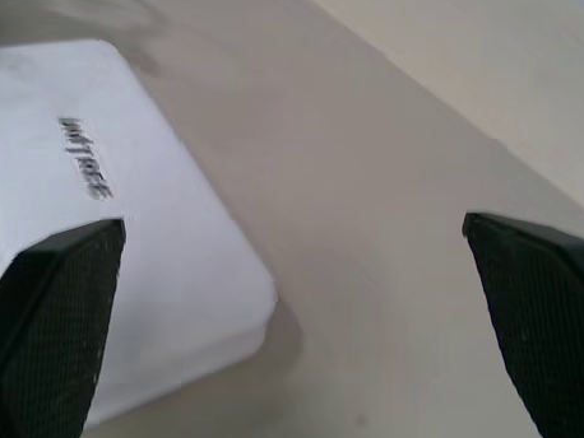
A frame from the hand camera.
lens-to-spot at (102, 154) distance: 19.7 cm
farther from camera (the spot at (73, 248) vs the spot at (486, 130)): the spot at (486, 130)
estimated depth of the spot at (520, 140): 33.7 cm
